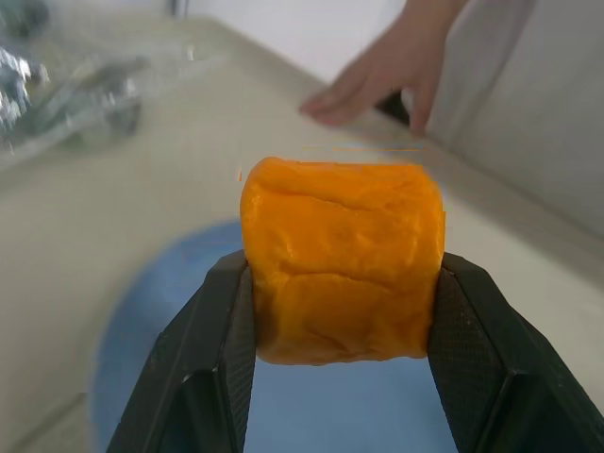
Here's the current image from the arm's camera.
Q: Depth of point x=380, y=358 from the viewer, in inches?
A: 3.5 inches
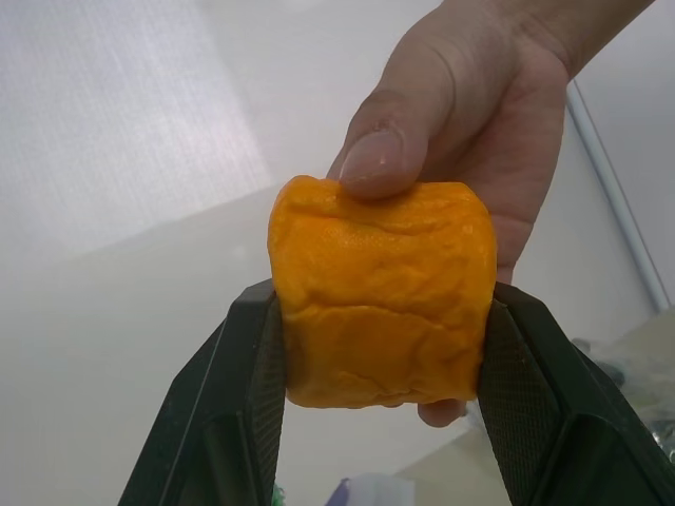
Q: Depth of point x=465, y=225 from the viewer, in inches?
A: 3.5 inches
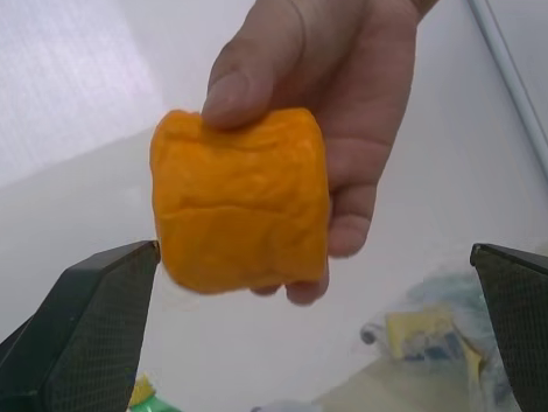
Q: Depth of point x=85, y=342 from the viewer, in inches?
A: 2.7 inches
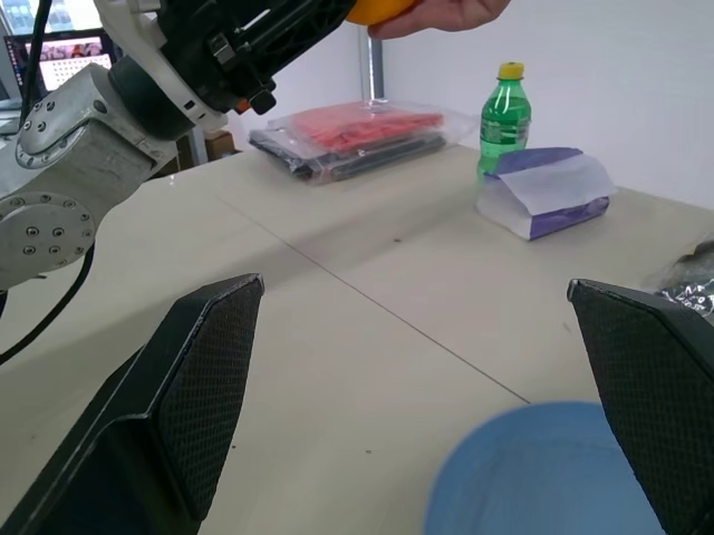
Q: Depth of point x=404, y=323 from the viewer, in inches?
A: 15.6 inches
